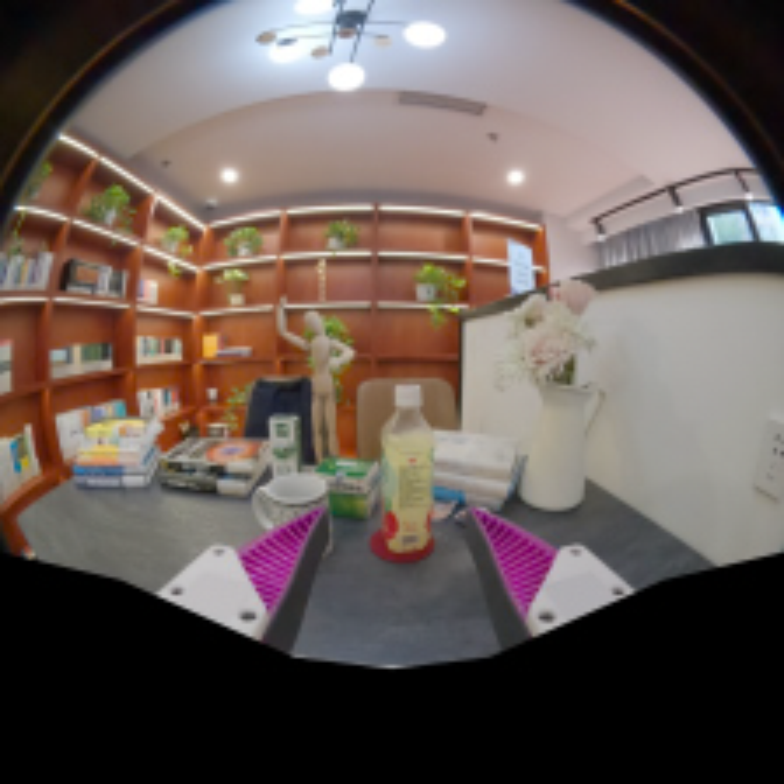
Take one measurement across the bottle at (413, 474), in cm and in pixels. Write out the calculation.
Physical span ~ 5.4 cm
Endpoints: (383, 474), (432, 474)
Apparent span = 432 - 383 = 49 px
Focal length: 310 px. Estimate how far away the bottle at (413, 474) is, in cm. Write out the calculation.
Distance from the camera = focal length * physical span / apparent span = 310 * 5.4 / 49 = 34.2 cm
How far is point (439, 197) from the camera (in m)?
2.291
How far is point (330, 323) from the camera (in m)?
2.302
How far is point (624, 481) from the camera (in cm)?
41.5
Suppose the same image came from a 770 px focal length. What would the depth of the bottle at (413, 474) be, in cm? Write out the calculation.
Distance from the camera = focal length * physical span / apparent span = 770 * 5.4 / 49 = 84.9 cm
